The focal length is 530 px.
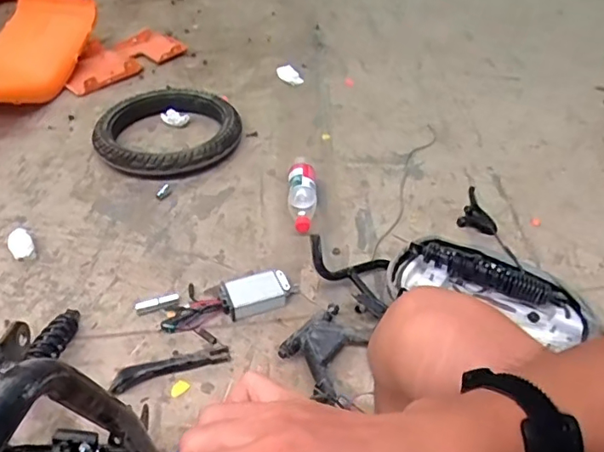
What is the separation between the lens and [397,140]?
1.29 m

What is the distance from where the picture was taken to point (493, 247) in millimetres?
1053

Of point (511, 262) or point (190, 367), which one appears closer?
point (190, 367)

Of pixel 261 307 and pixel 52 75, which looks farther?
pixel 52 75

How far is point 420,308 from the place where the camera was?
1.332 ft

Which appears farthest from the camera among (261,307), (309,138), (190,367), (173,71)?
(173,71)

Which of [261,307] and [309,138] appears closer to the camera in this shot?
[261,307]

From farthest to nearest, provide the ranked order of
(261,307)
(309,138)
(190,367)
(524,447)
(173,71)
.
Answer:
1. (173,71)
2. (309,138)
3. (261,307)
4. (190,367)
5. (524,447)

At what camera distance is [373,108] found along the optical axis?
137.6 cm

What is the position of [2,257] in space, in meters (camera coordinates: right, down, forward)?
(-0.590, 0.063, 1.040)

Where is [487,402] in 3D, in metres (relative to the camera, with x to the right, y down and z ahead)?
(0.104, 0.098, 0.295)

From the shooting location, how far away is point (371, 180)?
3.960ft

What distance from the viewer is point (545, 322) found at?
0.95 metres

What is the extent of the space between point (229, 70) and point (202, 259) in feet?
2.23

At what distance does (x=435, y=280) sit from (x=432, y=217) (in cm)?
21.0

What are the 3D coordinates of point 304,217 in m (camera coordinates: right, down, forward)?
(0.006, -0.018, 1.082)

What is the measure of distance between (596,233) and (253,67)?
974 mm

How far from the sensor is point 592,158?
4.150 ft

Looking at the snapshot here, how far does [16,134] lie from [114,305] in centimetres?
63.0

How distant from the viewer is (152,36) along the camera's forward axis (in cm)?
159.2

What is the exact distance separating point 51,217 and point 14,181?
16.3 centimetres

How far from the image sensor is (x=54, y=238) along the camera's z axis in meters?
1.08

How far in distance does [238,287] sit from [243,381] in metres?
0.69
